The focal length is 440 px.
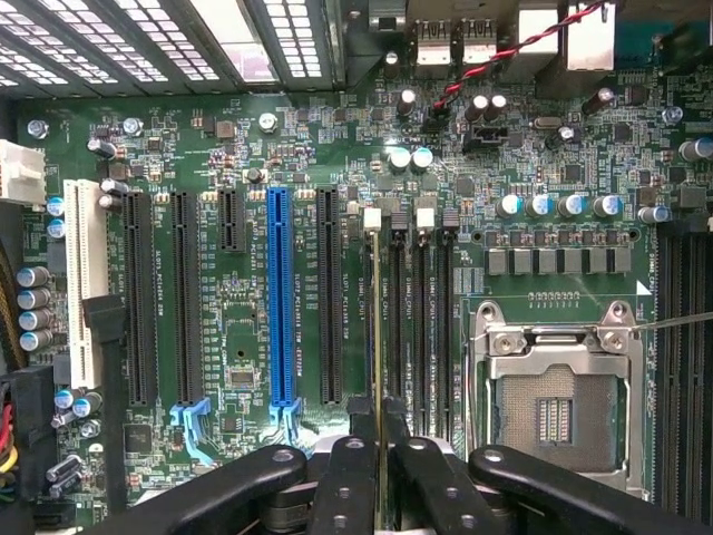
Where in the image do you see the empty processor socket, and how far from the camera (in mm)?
[554, 416], 187 mm

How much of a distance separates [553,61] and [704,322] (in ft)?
0.413

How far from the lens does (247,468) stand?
9.3 centimetres

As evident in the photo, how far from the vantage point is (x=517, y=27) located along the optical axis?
0.159 metres

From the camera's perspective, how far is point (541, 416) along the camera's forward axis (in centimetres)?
18.8

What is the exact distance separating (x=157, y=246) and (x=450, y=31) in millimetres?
150

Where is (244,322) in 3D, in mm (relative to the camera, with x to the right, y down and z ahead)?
(-48, 22, 191)

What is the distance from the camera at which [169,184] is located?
0.620 feet

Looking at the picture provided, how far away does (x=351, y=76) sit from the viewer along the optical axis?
0.185 meters

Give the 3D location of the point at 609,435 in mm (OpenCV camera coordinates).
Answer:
(109, 70, 186)

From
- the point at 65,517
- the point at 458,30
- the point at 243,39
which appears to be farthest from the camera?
the point at 65,517

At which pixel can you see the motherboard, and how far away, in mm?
(235, 167), 188 mm

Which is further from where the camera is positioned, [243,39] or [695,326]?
[695,326]

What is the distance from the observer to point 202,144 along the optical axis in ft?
0.617

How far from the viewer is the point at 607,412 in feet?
0.610

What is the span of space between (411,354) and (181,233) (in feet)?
0.362

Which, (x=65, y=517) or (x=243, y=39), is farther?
(x=65, y=517)

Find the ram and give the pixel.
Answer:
[379, 336]

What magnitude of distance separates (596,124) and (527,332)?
9.3cm

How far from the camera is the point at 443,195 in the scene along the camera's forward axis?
0.187 meters
